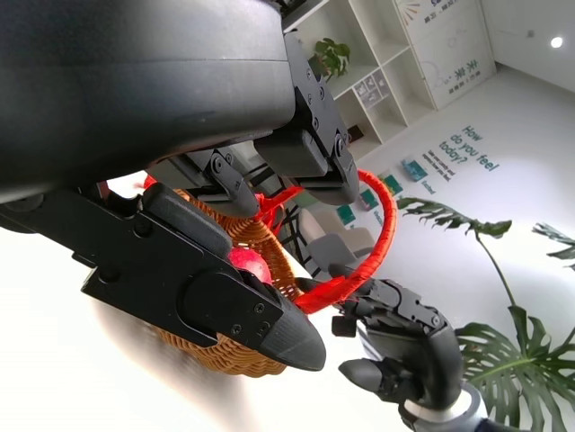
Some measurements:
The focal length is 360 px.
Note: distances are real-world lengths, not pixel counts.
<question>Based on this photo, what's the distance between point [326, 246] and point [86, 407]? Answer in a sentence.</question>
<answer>The segment joining point [326, 246] and point [86, 407] has a length of 2.63 metres.</answer>
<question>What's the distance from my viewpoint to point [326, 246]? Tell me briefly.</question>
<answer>Point [326, 246] lies at roughly 2.81 metres from the camera.</answer>
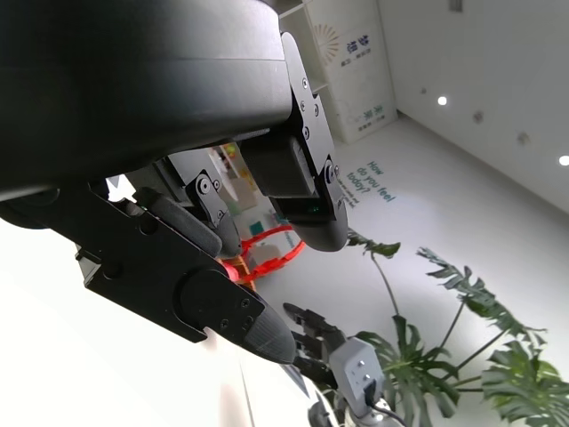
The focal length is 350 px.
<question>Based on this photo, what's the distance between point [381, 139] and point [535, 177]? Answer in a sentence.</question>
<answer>The segment joining point [381, 139] and point [535, 177] has a length of 1.73 metres.</answer>
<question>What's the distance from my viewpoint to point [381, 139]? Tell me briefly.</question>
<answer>Point [381, 139] lies at roughly 4.09 metres from the camera.</answer>
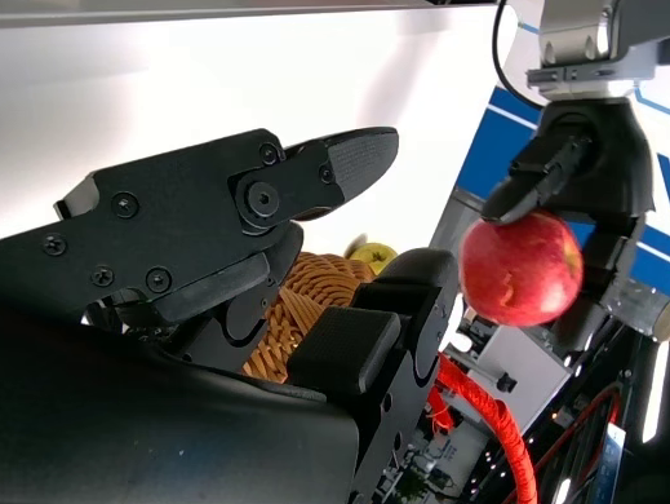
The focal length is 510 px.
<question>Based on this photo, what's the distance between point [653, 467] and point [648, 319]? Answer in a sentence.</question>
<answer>The segment joining point [653, 467] and point [648, 319] has a length of 2.70 metres.</answer>
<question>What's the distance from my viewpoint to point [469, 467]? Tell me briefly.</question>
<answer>Point [469, 467] lies at roughly 4.28 metres from the camera.</answer>
